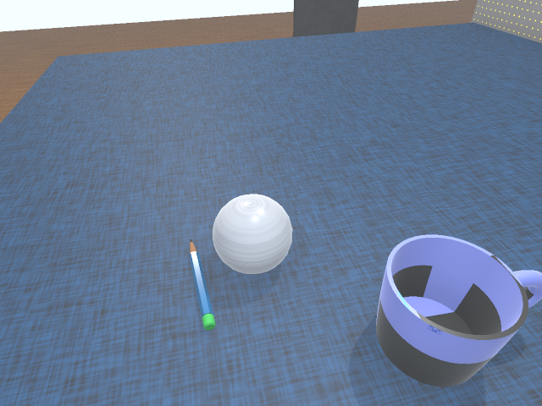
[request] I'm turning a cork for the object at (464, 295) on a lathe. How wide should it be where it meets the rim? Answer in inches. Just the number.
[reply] 2.7
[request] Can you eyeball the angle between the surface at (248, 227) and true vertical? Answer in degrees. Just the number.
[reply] 53
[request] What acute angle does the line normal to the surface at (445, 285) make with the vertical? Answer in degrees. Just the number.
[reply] 85
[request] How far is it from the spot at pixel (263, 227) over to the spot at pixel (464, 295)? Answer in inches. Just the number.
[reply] 5.8
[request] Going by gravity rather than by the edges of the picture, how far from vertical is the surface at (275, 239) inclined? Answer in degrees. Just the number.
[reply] 26
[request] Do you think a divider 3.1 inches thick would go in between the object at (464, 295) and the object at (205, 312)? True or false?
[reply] True
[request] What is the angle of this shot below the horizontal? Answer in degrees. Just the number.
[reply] 39
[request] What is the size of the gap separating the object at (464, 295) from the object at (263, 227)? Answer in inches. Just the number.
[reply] 2.9
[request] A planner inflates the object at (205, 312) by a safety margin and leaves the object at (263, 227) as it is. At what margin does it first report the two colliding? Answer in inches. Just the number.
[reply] 0.8
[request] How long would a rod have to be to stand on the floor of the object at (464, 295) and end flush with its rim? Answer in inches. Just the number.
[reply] 2.3
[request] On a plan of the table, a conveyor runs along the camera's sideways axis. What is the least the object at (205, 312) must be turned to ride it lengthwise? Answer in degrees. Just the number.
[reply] 71
